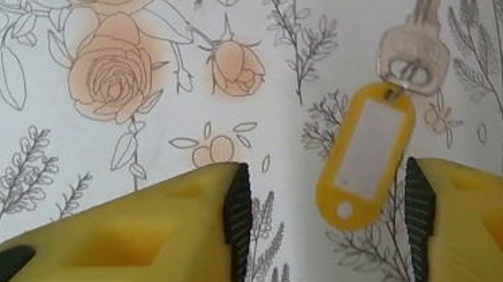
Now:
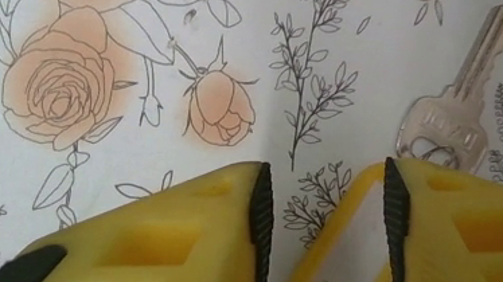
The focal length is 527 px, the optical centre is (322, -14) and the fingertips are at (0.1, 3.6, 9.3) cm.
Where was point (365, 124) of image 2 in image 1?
[350, 58]
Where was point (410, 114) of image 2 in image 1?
[384, 43]
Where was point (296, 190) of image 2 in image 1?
[307, 118]
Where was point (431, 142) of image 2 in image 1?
[404, 61]
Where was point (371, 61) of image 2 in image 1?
[345, 9]
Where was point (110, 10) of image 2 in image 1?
[137, 11]
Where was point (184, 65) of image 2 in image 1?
[202, 41]
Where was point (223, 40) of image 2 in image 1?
[228, 17]
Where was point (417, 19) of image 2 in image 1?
out of view
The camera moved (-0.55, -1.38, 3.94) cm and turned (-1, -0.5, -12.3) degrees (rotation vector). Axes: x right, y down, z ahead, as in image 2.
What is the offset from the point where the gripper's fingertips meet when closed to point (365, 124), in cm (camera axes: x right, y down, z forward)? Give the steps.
In image 1: (350, 58)
Lens distortion: small
Without the rotation = (350, 58) rotated by (1, 0.5, 12.3) degrees = (340, 54)
Parallax in y = 54 − 124 = -70 px
Pixels from centre = 54 − (-14) = 68 px
Depth = (focal length × move down − pixels from centre × move ahead) / parallax = (527 × (-1.38) − 68 × 3.94) / (-70) = (-727.26 − 267.92) / (-70) = -995.18 / (-70) = 14.2 cm
Right of the camera = (x − centre x) × depth / focal length = (365 − 322) × 14.2 / 527 = 1.2 cm
Down from the camera = (y − centre y) × depth / focal length = (124 − (-14)) × 14.2 / 527 = 3.7 cm
Offset = (right, down, depth) − fingertips = (1.2, 3.7, 14.2) − (0.1, 3.6, 9.3) = (1.1, 0.1, 4.9) cm
Is that point where the fingertips would close? no
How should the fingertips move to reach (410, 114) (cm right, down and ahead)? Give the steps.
In image 1: (384, 43)
Lens distortion: small
Without the rotation = (384, 43) rotated by (1, 0.5, 12.3) degrees = (376, 46)
Parallax in y = 46 − 114 = -68 px
Pixels from centre = 46 − (-14) = 60 px
Depth = (focal length × move down − pixels from centre × move ahead) / parallax = (527 × (-1.38) − 60 × 3.94) / (-68) = (-727.26 − 236.4) / (-68) = -963.66 / (-68) = 14.2 cm
Right of the camera = (x − centre x) × depth / focal length = (410 − 322) × 14.2 / 527 = 2.4 cm
Down from the camera = (y − centre y) × depth / focal length = (114 − (-14)) × 14.2 / 527 = 3.4 cm
Offset = (right, down, depth) − fingertips = (2.4, 3.4, 14.2) − (0.1, 3.6, 9.3) = (2.3, -0.2, 4.9) cm
Is that point where the fingertips would close? no
